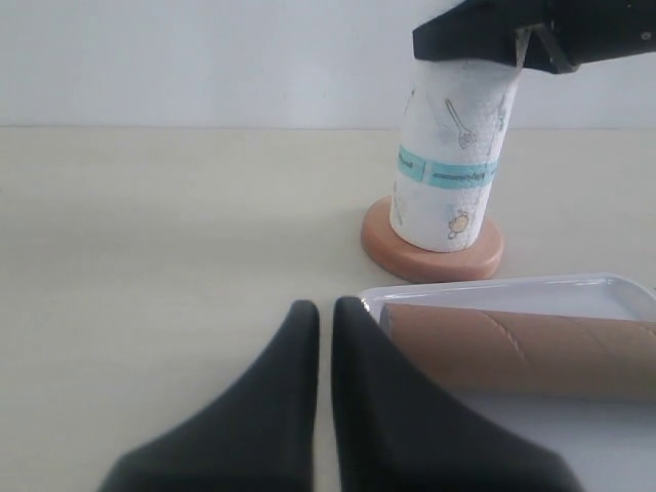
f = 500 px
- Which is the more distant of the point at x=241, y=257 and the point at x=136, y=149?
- The point at x=136, y=149
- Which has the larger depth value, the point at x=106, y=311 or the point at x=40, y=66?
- The point at x=40, y=66
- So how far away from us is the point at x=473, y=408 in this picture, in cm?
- 33.0 centimeters
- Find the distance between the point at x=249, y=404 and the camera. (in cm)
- 7.2 centimeters
